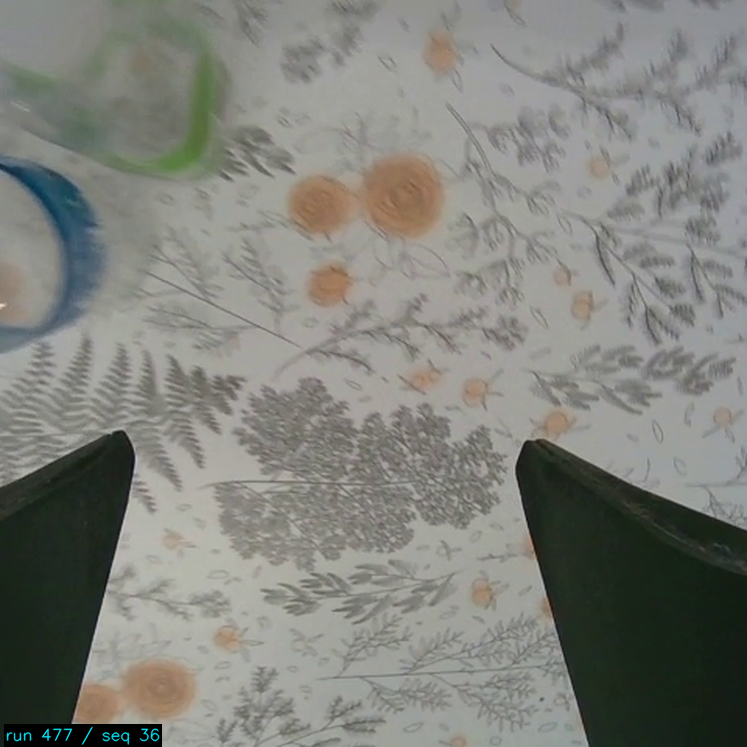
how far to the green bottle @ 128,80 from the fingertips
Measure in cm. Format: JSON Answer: {"result_cm": 22.5}
